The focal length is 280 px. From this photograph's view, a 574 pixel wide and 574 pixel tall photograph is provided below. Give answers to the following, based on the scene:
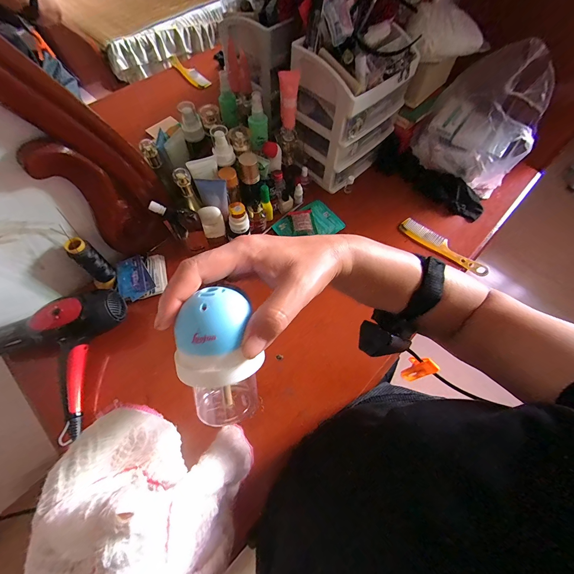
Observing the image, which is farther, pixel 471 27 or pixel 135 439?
pixel 471 27

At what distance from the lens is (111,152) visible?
17.28 inches

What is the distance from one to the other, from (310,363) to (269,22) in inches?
27.04

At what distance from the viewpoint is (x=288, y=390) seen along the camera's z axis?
52.1 centimetres

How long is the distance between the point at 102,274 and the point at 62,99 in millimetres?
311

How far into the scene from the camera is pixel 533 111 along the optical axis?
0.66m

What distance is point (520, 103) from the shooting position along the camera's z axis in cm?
64.8

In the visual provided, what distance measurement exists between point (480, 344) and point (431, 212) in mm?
590

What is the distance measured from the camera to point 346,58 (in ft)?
1.73

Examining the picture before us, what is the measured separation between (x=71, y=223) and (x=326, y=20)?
59.6 cm

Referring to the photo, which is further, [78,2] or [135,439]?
[78,2]

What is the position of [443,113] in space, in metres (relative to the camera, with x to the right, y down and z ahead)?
(0.382, -0.422, 0.691)

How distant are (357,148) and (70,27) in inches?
78.96

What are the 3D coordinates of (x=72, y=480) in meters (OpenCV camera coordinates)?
(-0.129, 0.116, 0.171)

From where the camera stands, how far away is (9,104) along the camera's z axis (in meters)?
0.33

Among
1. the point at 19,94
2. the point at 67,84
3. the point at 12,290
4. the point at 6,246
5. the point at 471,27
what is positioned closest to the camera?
the point at 19,94

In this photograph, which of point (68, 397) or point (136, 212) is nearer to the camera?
point (68, 397)

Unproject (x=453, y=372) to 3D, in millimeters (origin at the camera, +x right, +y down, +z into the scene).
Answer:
(203, 105, 347)

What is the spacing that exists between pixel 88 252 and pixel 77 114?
23.1 centimetres

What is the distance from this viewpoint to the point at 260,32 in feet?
1.91

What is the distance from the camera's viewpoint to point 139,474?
20.8 cm

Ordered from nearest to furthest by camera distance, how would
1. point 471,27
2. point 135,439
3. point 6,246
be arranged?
point 135,439
point 6,246
point 471,27

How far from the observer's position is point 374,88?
21.87 inches
